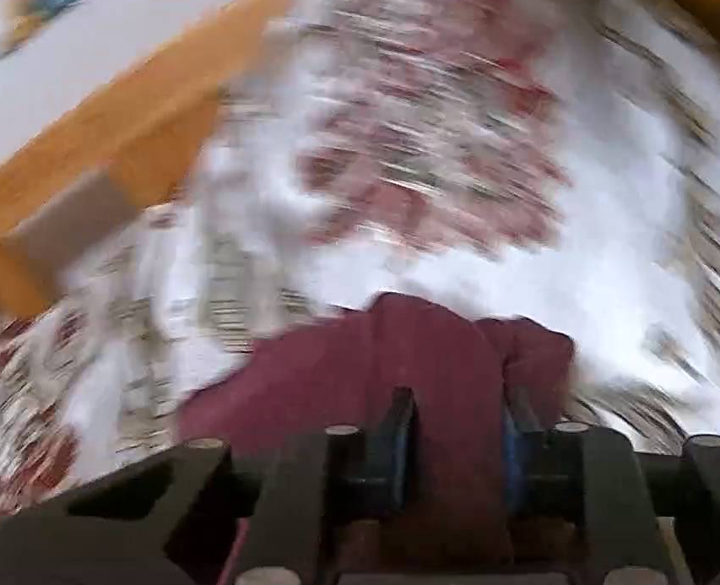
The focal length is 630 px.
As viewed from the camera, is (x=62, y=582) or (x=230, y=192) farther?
(x=230, y=192)

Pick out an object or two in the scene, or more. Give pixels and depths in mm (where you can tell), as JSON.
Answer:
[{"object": "maroon garment", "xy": [438, 366]}, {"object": "wooden rail", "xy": [68, 173], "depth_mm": 515}, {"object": "bedspread", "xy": [446, 128], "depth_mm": 293}]

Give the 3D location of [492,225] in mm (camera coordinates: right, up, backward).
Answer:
(58, 29, -271)

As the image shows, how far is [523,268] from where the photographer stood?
25.7 centimetres

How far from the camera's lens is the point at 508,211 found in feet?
0.88

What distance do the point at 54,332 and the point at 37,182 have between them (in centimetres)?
13.3

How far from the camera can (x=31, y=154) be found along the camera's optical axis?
0.50 meters

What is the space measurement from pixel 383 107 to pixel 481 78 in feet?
0.17

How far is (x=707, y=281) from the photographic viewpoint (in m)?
0.20

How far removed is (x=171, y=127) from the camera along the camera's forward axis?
1.675 feet

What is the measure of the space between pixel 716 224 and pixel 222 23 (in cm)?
41.8

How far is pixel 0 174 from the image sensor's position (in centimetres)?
50.7

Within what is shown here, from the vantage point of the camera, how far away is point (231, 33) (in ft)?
1.58

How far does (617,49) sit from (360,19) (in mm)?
146

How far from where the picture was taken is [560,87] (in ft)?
0.92

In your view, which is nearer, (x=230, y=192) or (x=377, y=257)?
(x=377, y=257)

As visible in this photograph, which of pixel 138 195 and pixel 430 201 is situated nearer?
pixel 430 201

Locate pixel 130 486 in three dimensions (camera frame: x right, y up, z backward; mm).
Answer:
(-34, -28, -84)
